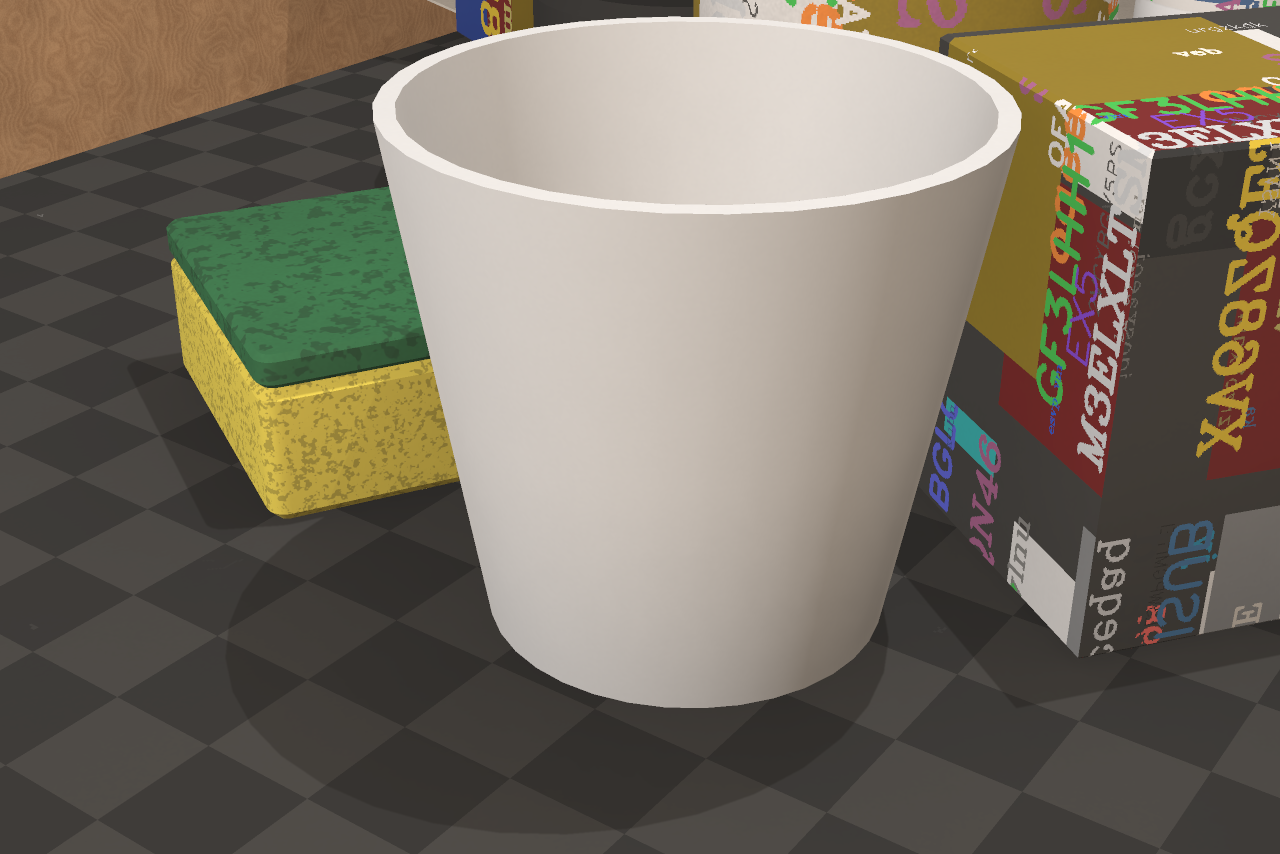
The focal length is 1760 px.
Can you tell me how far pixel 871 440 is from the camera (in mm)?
230

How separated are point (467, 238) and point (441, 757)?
7.2 centimetres

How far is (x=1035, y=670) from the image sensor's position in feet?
0.846

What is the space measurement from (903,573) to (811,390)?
0.234 ft

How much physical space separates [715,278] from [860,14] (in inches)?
5.55

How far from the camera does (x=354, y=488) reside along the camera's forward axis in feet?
0.970

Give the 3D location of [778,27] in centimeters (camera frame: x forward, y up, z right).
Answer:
(27.3, 6.2, 2.2)

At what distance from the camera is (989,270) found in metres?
0.267

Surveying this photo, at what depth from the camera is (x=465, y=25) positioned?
0.554 m

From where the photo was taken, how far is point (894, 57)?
26.3 centimetres

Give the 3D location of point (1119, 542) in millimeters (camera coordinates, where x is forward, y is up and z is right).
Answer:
(250, -16, 68)

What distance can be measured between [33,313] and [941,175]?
0.226m

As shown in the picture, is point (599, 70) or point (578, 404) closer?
point (578, 404)

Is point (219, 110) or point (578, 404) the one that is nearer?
point (578, 404)

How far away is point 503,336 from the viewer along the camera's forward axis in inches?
8.69

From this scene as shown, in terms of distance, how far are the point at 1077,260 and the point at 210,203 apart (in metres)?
0.249

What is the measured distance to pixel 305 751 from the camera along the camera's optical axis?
0.787ft

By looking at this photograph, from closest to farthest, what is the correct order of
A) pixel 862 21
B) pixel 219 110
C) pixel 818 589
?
pixel 818 589 → pixel 862 21 → pixel 219 110

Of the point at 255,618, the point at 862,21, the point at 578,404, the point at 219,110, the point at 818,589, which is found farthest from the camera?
the point at 219,110

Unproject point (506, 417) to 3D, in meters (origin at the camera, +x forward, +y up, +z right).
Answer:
(0.230, 0.001, -0.017)

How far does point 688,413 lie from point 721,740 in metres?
0.052

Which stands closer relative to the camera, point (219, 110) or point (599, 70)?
point (599, 70)

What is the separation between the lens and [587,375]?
8.56 inches
